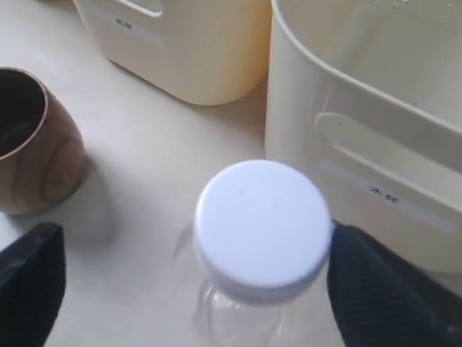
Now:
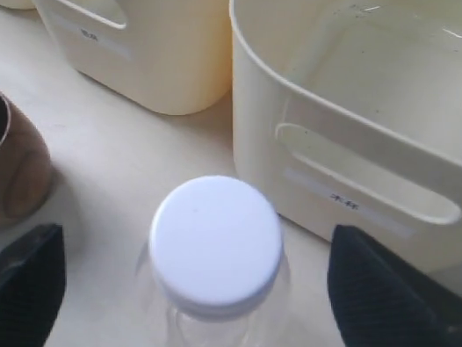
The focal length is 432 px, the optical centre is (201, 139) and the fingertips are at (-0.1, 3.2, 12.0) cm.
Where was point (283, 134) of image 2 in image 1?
[321, 125]
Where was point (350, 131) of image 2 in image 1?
[396, 120]
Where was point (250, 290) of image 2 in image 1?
[298, 275]
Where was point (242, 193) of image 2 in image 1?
[287, 180]
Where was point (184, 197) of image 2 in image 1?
[229, 180]
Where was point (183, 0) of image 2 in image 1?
out of view
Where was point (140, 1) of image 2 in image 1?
out of view
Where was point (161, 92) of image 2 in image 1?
[193, 82]
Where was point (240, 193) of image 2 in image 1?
[285, 179]
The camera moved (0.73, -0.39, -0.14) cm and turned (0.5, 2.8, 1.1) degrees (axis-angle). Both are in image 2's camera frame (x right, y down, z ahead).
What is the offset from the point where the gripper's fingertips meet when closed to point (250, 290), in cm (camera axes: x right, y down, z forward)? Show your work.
Match in image 1: (298, 275)
Lens distortion: small
Corrected for the turn = (298, 275) rotated by (-0.5, -2.8, -1.1) degrees = (279, 276)
Shift in x = 279 - 250 = 29 px
Pixels from centre = 279 - 201 = 78 px
Depth = (focal length * move right - pixels from centre * move ahead) / shift = (432 * 0.73 - 78 * (-0.14)) / 29 = (315.36 - (-10.92)) / 29 = 326.28 / 29 = 11.3 cm
Right of the camera = (x - centre x) * depth / focal length = (250 - 201) * 11.3 / 432 = 1.3 cm
Down from the camera = (y - centre y) * depth / focal length = (290 - 139) * 11.3 / 432 = 3.9 cm
Offset = (right, down, depth) - fingertips = (1.3, 3.9, 11.3) - (-0.1, 3.2, 12.0) = (1.4, 0.7, -0.7) cm
Is that point where the fingertips would close? yes
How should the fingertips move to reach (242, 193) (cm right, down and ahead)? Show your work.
Match in image 1: (287, 180)
Lens distortion: small
Corrected for the turn = (287, 180) rotated by (-0.5, -2.8, -1.1) degrees = (266, 182)
Shift in x = 266 - 242 = 24 px
Pixels from centre = 266 - 201 = 65 px
Depth = (focal length * move right - pixels from centre * move ahead) / shift = (432 * 0.73 - 65 * (-0.14)) / 24 = (315.36 - (-9.1)) / 24 = 324.46 / 24 = 13.5 cm
Right of the camera = (x - centre x) * depth / focal length = (242 - 201) * 13.5 / 432 = 1.3 cm
Down from the camera = (y - centre y) * depth / focal length = (193 - 139) * 13.5 / 432 = 1.7 cm
Offset = (right, down, depth) - fingertips = (1.3, 1.7, 13.5) - (-0.1, 3.2, 12.0) = (1.4, -1.5, 1.5) cm
Is that point where the fingertips would close? no
